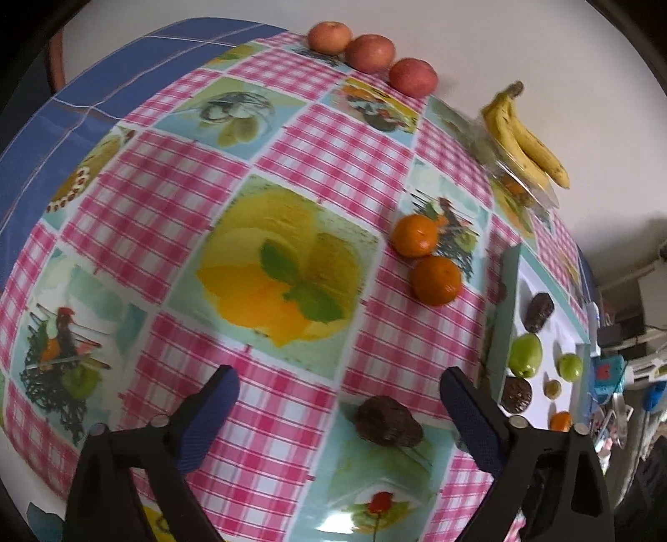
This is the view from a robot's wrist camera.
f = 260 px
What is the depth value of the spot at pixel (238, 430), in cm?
12.5 cm
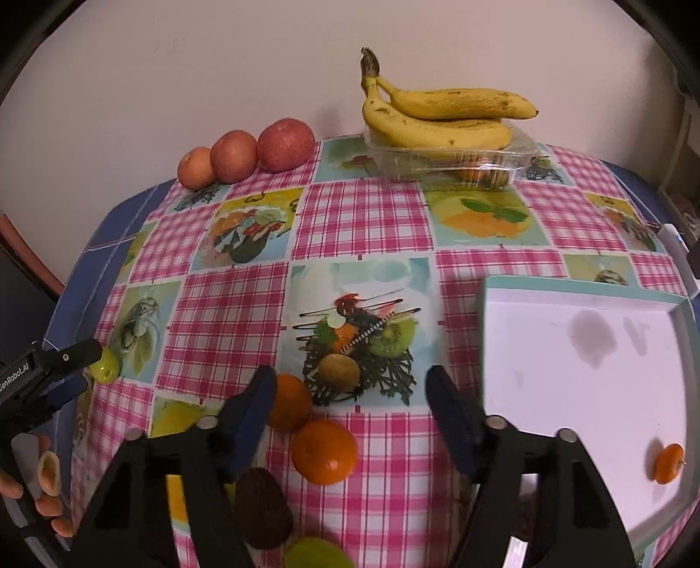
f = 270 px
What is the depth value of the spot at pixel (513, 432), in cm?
6.5 cm
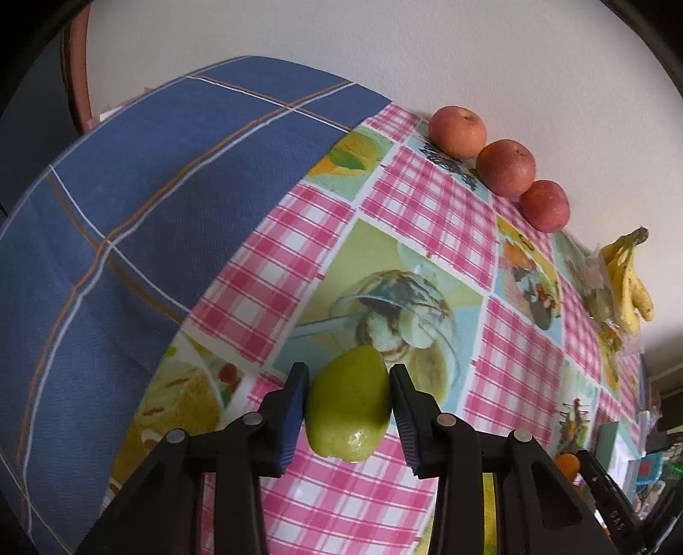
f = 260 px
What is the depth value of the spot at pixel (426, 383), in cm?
14.5 cm
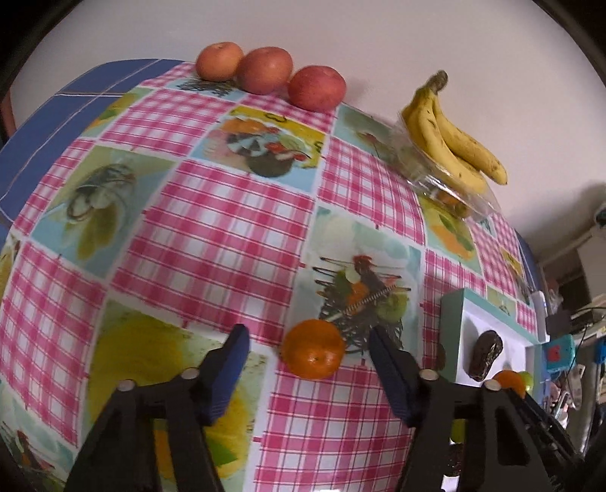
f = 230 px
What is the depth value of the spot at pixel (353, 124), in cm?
29.0 cm
